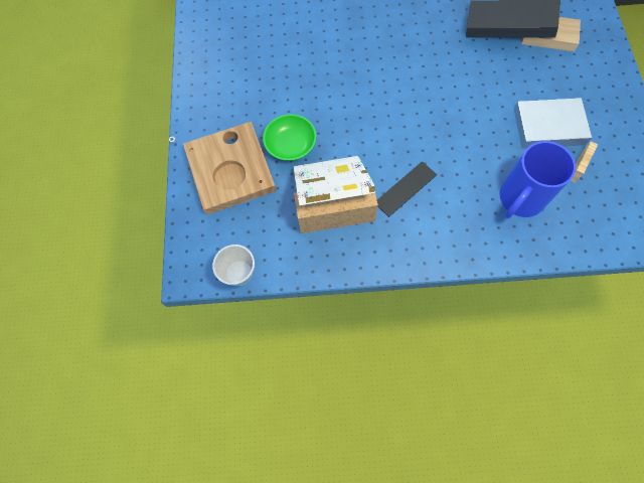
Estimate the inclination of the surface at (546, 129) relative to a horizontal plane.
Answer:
0 degrees.
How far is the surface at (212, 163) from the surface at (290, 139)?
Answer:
13.6 cm.
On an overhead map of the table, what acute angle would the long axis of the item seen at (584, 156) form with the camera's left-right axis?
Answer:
58 degrees.
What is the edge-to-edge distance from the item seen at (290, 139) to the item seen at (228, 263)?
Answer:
16.6 cm.
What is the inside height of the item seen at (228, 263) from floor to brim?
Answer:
4.1 cm.
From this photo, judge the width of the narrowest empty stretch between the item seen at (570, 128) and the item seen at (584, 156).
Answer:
1.2 cm.
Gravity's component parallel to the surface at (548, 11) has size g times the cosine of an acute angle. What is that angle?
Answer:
79 degrees.
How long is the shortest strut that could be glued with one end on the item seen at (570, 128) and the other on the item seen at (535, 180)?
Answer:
5.1 cm.
